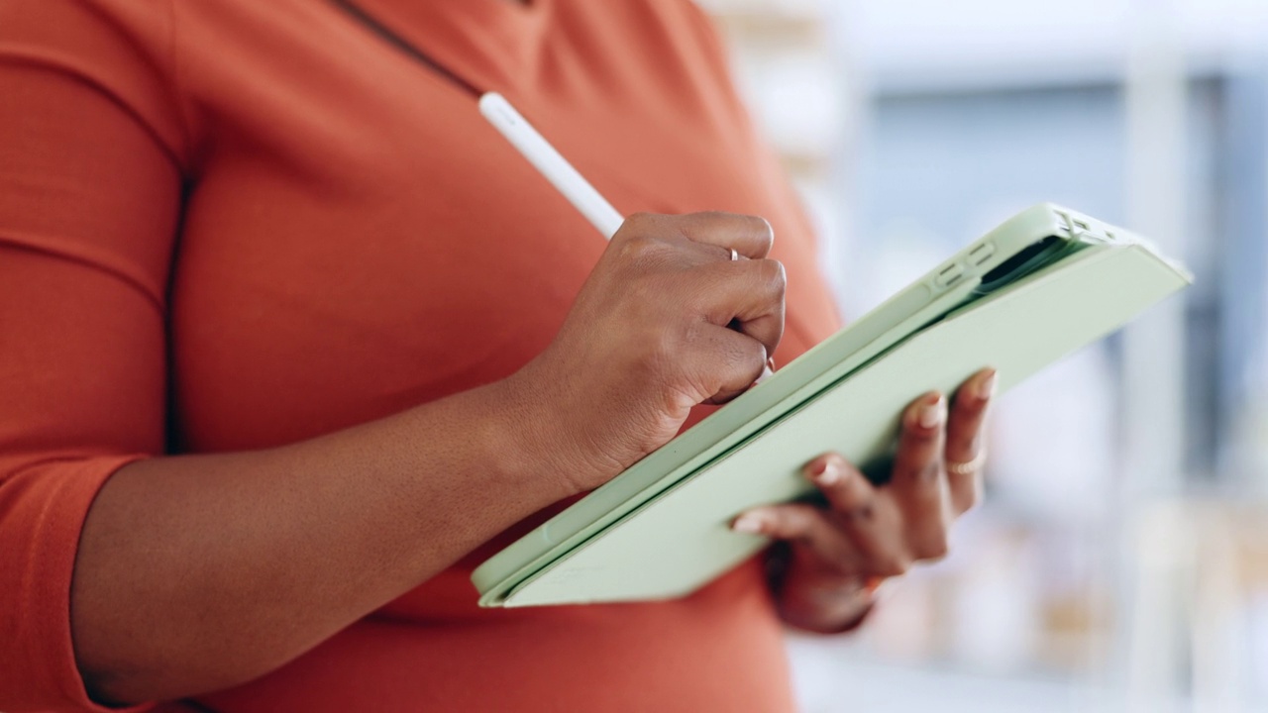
depth from camera for the tablet at (816,397)
Answer in m. Answer in a sentence.

The tablet at (816,397) sits 0.431 m from the camera.

Compute the real length of the tablet at (816,397). Answer in m. Answer in a sentence.

Tip to tip, the tablet at (816,397) measures about 0.225 m.

